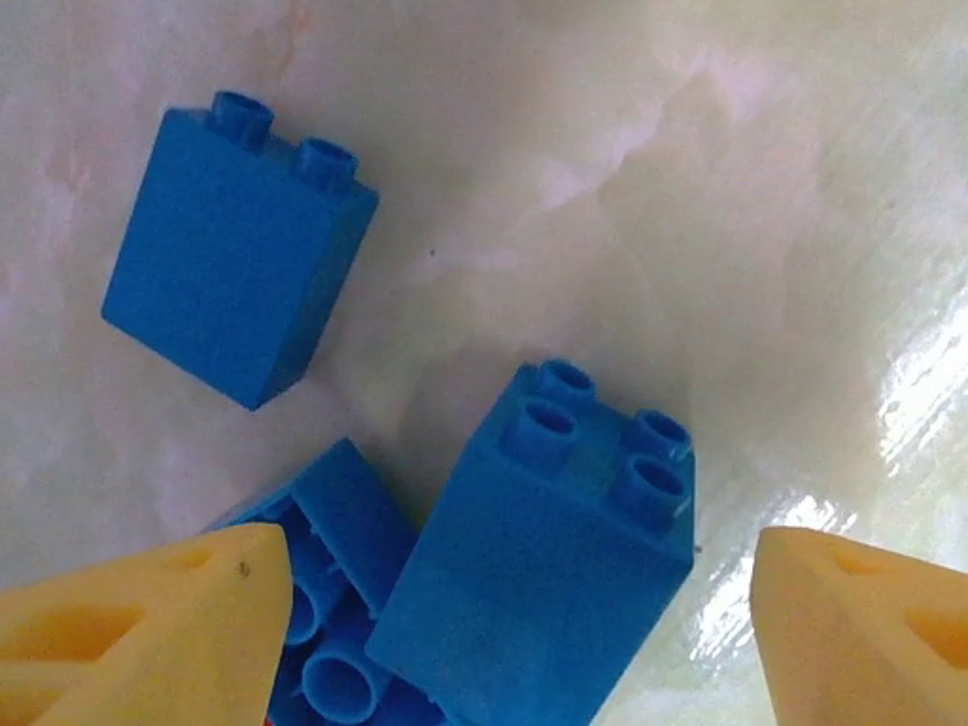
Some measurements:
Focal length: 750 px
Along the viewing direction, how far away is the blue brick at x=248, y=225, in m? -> Somewhere near 0.113 m.
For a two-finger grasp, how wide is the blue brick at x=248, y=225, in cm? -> I'd put it at 3.4 cm.
